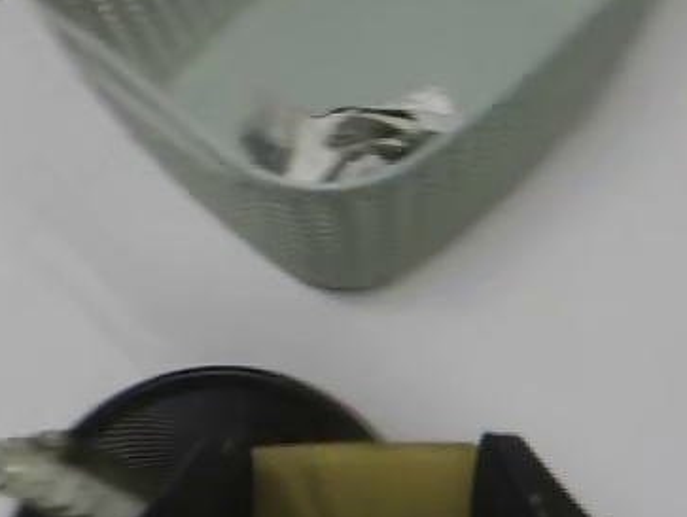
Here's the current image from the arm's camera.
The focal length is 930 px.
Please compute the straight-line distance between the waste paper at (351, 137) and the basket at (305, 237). around 0.038m
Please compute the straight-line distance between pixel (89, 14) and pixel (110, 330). around 0.107m
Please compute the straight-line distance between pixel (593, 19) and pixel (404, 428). around 0.137m
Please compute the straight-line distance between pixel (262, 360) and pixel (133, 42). around 0.125m
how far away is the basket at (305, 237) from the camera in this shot around 0.265m
